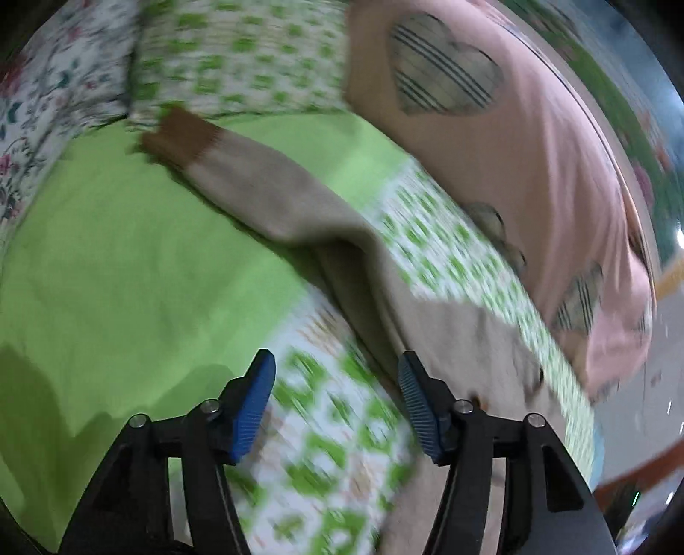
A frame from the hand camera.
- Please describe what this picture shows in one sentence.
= A black two-fingered gripper with blue pads is held over a bed with green and white patterned bedding, on which lies a greyish-brown long-sleeved garment with a brown cuff, beside a pink fabric item bearing plaid hearts.
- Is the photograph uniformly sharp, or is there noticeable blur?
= There is noticeable blur in parts of the photograph.
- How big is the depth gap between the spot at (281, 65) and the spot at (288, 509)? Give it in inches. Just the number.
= 5.4
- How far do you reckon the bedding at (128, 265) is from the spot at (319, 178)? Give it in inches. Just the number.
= 9.7
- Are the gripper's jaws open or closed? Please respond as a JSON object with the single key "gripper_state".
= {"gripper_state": "open"}
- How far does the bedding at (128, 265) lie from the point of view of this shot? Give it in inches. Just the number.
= 6.1
